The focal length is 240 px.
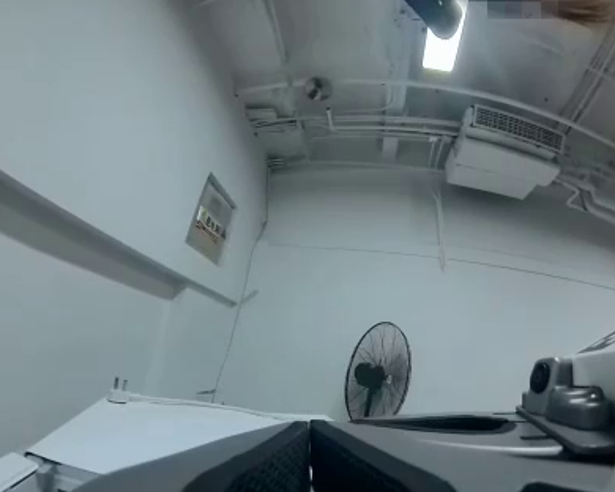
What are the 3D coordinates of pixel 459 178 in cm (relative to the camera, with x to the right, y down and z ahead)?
(141.8, -68.4, 206.1)

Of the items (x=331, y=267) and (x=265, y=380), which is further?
(x=331, y=267)

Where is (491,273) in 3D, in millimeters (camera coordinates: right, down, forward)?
(1670, 179, 1853)

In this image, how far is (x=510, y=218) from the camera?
2.042m

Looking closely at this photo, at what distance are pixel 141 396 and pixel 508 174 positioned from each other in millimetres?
2739

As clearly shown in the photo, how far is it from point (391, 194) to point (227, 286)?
5.881 ft

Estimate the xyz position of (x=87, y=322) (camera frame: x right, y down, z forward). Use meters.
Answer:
(-1.048, 0.306, 0.838)

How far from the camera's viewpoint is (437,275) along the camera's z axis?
1.937 meters

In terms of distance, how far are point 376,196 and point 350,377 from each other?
1.729 metres

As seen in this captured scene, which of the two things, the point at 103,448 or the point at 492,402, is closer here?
the point at 103,448

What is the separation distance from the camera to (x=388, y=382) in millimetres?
1416

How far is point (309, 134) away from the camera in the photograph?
231.5 cm

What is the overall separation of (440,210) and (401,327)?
47.57 inches

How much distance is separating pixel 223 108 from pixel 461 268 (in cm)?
236.6

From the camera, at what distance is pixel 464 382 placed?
149.2cm

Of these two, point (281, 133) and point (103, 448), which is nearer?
point (103, 448)

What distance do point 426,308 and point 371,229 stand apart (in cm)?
87.6

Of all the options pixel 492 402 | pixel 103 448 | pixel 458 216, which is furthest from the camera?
pixel 458 216

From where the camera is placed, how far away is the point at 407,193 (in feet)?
7.680

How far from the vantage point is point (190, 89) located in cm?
133.0

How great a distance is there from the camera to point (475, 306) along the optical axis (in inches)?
68.99

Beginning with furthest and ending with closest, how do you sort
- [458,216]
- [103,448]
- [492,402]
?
[458,216], [492,402], [103,448]

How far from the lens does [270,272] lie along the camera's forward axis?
2.207 meters
